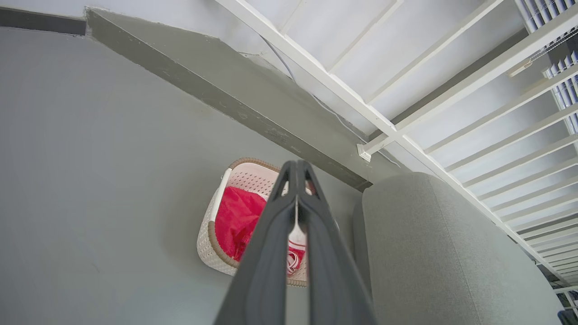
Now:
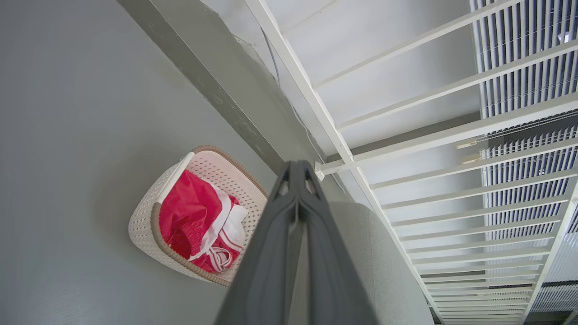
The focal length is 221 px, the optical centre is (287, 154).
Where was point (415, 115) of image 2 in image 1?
[451, 59]
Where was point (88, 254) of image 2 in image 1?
[171, 281]
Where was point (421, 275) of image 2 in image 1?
[518, 232]
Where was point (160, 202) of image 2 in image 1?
[212, 220]
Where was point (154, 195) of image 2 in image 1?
[208, 215]
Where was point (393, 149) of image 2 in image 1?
[436, 103]
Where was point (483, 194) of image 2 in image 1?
[564, 119]
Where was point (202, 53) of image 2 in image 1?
[215, 78]
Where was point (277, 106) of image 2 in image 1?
[299, 103]
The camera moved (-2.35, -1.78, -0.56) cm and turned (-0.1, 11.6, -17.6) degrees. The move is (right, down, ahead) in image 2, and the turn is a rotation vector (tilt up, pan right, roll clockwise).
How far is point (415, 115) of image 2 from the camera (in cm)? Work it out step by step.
In image 1: (451, 59)
Lens distortion: small
With the camera's turn undone = (451, 59) rotated by (0.1, -11.6, 17.6) degrees = (408, 111)
Disparity in x = 408 − 415 = -7 px, too small to triangulate
Estimated depth ≈ 101.6 cm
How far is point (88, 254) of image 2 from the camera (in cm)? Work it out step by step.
In image 1: (171, 281)
Lens distortion: too large to triangulate
Estimated depth ≈ 34.6 cm
